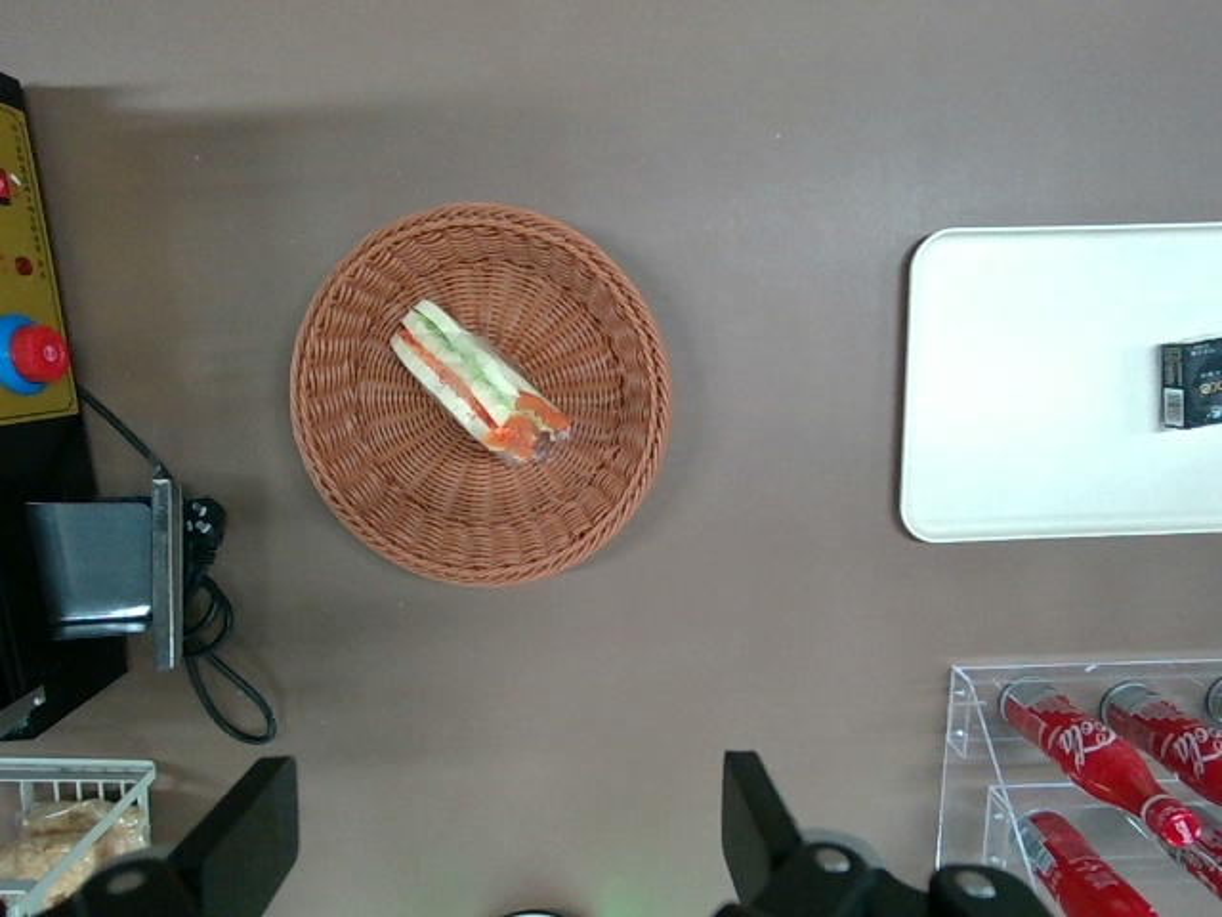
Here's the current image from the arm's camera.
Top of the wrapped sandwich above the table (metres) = 0.13
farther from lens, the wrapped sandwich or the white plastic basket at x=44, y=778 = white plastic basket
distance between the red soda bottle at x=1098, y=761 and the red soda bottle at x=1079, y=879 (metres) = 0.09
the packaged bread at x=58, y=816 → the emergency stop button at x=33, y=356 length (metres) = 0.41
